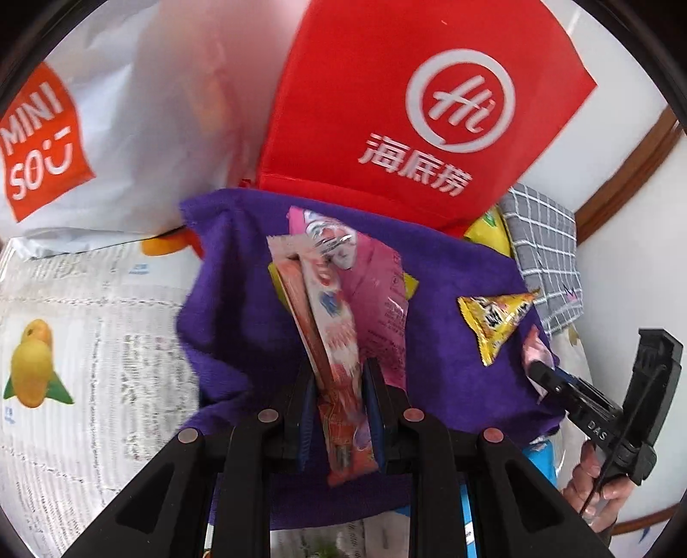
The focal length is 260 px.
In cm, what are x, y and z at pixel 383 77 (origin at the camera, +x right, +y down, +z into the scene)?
(2.6, -12.8, 11.1)

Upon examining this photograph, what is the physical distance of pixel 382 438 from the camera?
6.9 centimetres

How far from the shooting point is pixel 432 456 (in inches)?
2.23

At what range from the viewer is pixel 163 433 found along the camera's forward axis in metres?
0.108

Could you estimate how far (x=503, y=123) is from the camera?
0.442ft

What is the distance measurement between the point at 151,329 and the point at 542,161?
0.538 m

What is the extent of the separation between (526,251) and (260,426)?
34.6 centimetres

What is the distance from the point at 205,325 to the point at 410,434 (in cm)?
10.1

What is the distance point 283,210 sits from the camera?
7.19 inches

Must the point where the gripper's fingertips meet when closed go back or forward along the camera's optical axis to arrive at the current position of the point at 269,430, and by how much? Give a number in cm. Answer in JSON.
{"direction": "back", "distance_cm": 6.1}

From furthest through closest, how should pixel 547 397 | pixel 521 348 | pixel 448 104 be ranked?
pixel 521 348 → pixel 547 397 → pixel 448 104

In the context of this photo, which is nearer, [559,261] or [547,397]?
[547,397]

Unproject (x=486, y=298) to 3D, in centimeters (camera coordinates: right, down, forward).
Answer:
(14.6, 0.0, 23.2)

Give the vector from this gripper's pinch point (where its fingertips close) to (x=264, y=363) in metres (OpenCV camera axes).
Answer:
(-0.044, 0.004, 0.020)

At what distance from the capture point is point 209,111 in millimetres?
117

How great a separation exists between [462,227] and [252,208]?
0.204m

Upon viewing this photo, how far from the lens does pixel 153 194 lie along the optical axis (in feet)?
0.404

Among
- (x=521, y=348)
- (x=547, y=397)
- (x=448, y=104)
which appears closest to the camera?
(x=448, y=104)

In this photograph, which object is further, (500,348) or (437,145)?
(500,348)

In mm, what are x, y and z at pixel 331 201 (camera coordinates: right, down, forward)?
(-6, -76, 198)

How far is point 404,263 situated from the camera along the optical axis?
23.6 centimetres

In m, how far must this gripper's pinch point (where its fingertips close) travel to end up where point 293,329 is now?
0.050

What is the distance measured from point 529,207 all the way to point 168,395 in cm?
47.0

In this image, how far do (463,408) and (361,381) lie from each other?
0.452ft

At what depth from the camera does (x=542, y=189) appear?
0.348 meters

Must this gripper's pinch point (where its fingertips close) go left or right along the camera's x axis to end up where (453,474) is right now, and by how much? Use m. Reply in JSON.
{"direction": "right", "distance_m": 0.028}

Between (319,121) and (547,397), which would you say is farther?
(547,397)
